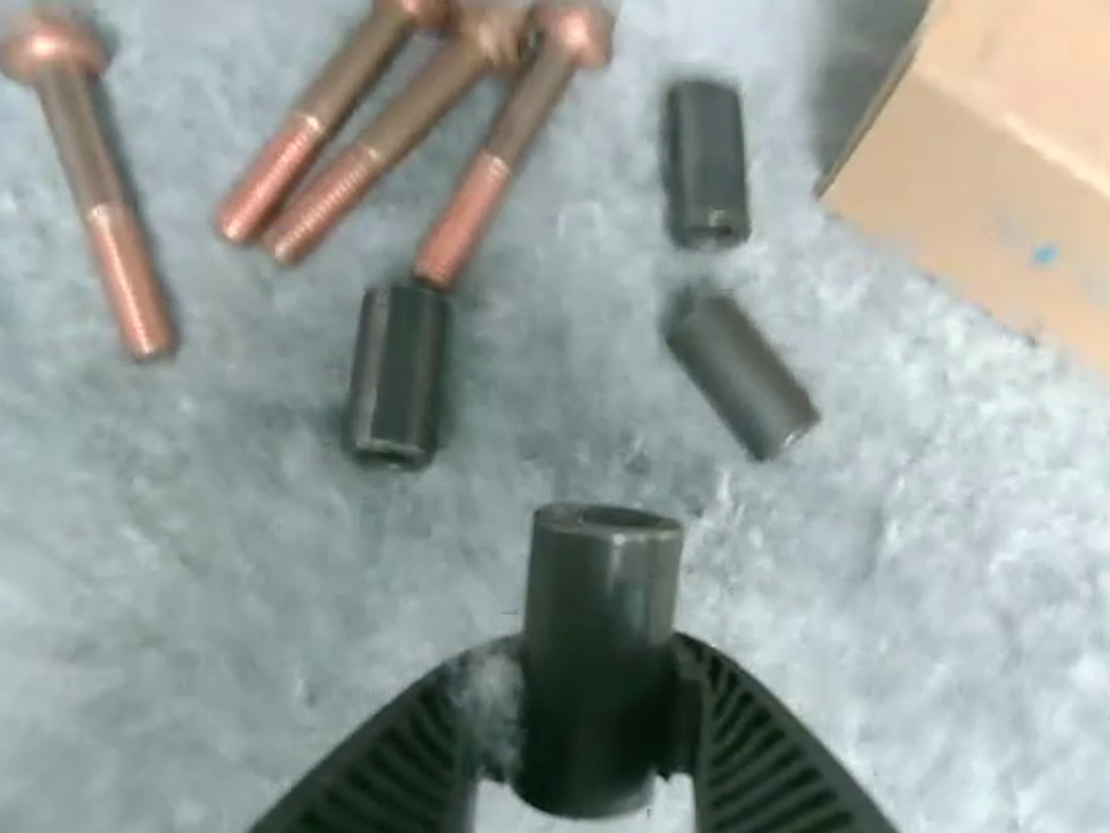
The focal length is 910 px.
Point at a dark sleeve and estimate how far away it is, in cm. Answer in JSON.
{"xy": [599, 577], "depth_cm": 10.7}
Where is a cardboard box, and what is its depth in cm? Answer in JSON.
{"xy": [1100, 182], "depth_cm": 16.8}
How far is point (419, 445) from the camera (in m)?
0.17
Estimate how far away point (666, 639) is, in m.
0.11
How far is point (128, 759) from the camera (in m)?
0.17
